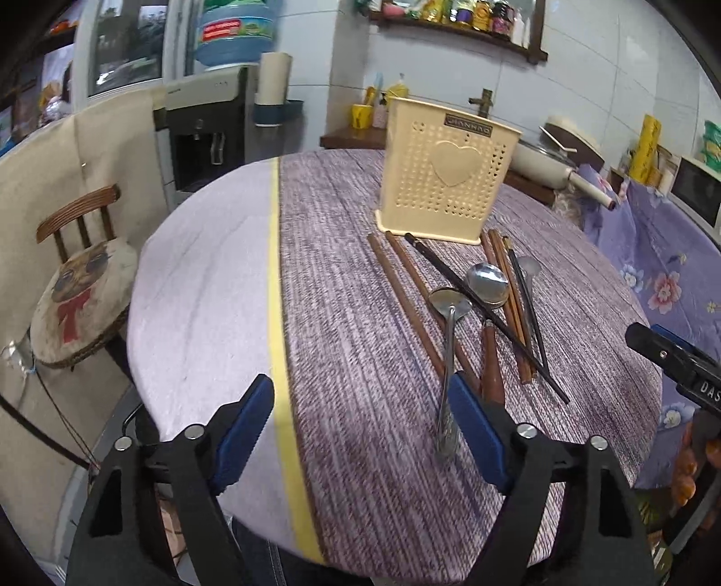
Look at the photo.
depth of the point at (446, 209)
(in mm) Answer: It's about 290 millimeters away.
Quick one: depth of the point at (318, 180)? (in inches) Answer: It's roughly 16.5 inches from the lens.
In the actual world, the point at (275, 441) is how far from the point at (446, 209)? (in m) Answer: The distance is about 0.280 meters.
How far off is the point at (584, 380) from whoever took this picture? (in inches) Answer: Its depth is about 7.1 inches.
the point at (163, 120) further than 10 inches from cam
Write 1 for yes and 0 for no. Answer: 1
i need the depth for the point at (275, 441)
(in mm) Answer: 134 millimeters, roughly.
